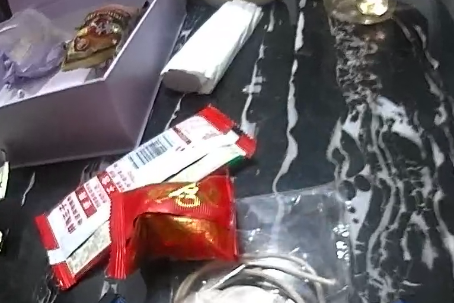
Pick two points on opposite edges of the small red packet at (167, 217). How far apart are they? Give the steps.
Physical span ≈ 3.5 cm
Opposite edges: (162, 184), (175, 260)
Span in pixels = √((175 - 162)² + (260 - 184)²) = 77 px
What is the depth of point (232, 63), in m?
0.287
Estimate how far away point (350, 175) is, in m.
0.199
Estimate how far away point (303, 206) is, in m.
0.185
